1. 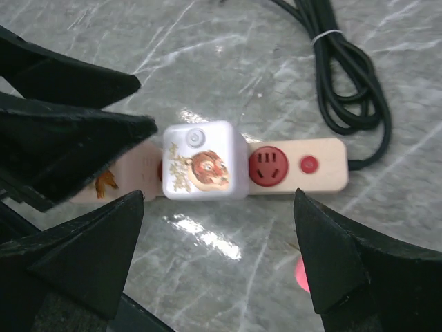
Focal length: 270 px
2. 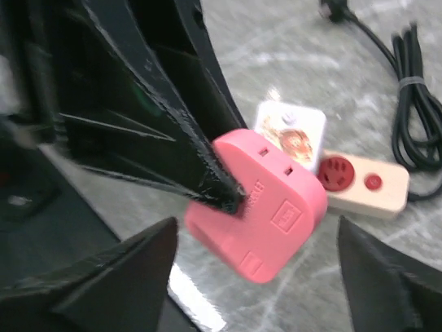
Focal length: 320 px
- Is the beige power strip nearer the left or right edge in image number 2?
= right
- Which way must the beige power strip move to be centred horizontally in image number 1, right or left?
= left
